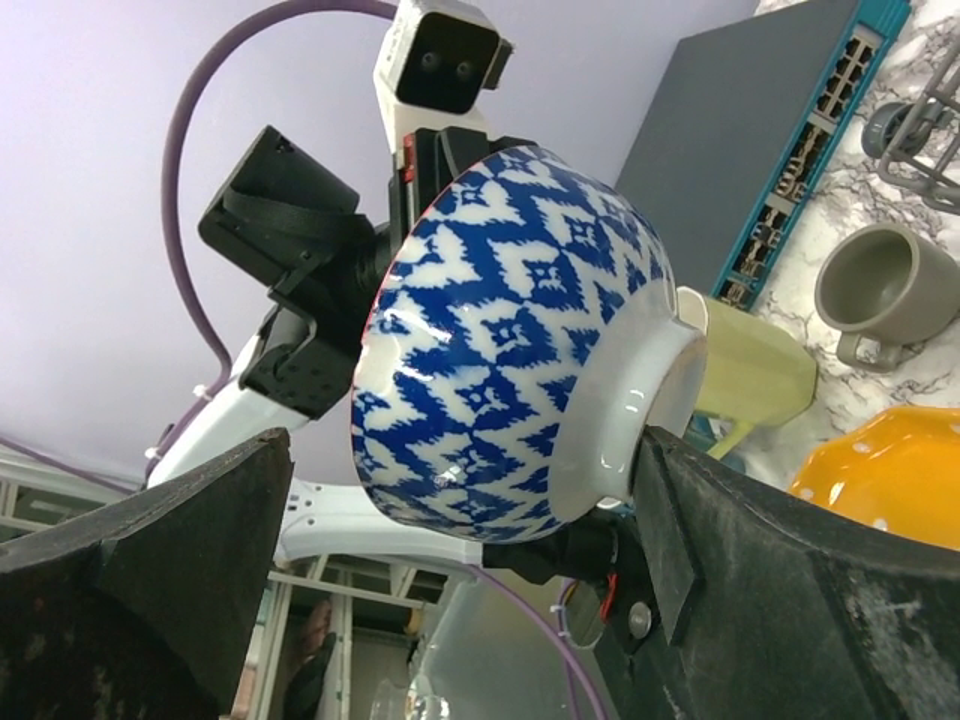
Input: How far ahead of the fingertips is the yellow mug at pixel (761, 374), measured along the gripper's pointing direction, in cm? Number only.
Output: 16.7
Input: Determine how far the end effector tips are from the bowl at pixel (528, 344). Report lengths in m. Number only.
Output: 0.040
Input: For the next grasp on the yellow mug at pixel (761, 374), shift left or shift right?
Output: right
